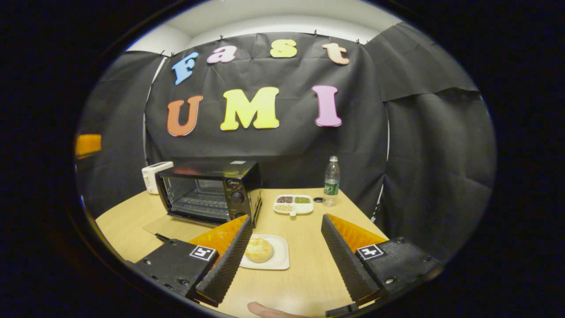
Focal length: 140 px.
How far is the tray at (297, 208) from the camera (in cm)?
58.8
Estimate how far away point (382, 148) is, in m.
0.84
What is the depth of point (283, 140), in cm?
83.0
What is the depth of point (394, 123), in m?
0.70
